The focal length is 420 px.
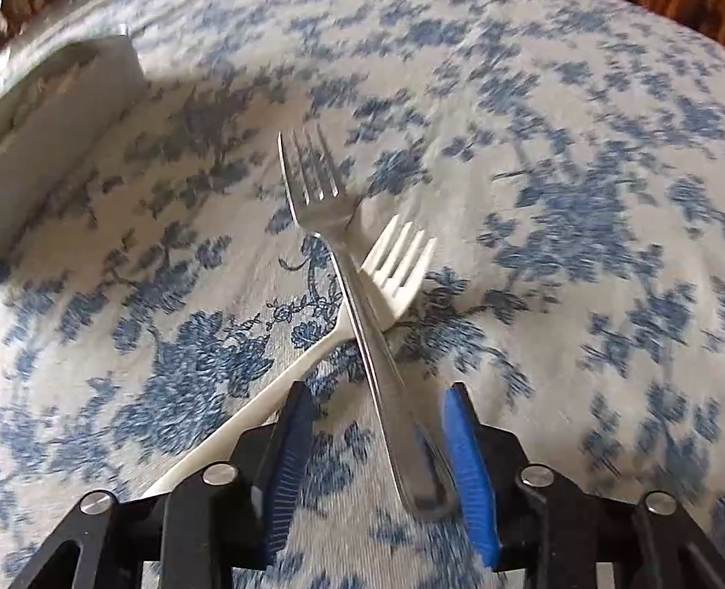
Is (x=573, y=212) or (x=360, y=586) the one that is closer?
(x=360, y=586)

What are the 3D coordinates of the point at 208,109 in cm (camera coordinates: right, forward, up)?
(-10.3, 24.9, 12.3)

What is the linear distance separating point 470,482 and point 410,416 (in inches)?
2.16

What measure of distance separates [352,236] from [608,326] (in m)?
0.115

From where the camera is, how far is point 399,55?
269mm

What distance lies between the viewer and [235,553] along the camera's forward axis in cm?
6.4

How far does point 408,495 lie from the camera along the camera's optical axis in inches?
4.87

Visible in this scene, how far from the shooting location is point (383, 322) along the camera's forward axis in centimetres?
15.5

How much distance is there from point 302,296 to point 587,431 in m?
0.121

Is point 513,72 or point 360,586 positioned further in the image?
point 513,72

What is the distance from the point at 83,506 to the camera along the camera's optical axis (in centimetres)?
6.3

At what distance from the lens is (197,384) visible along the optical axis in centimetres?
15.1

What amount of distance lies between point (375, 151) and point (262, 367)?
0.410ft

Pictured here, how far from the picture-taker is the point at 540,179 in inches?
7.68

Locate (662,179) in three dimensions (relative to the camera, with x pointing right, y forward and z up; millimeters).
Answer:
(174, 194, 67)

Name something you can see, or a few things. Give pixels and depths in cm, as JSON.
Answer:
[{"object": "metal fork", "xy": [357, 303], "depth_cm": 15.6}]

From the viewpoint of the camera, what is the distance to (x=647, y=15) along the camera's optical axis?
1.165 feet

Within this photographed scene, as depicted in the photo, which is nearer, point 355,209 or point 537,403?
point 537,403
